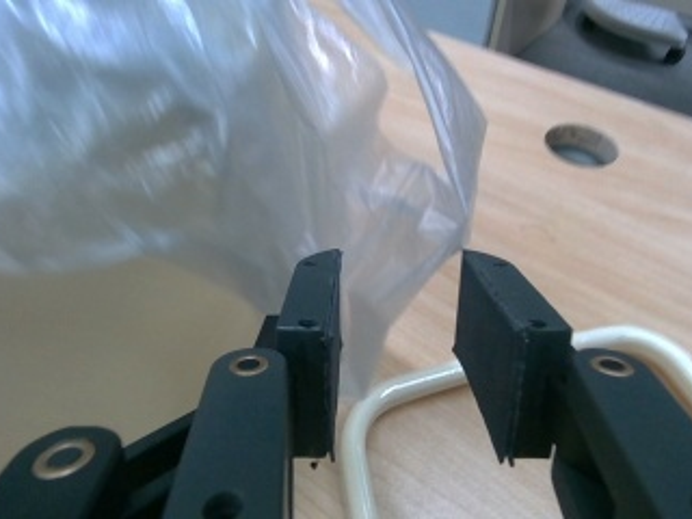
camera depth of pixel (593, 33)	169 cm
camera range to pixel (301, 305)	8 cm
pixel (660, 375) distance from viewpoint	21 cm
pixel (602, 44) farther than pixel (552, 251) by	138 cm
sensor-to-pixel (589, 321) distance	23 cm
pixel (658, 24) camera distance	153 cm
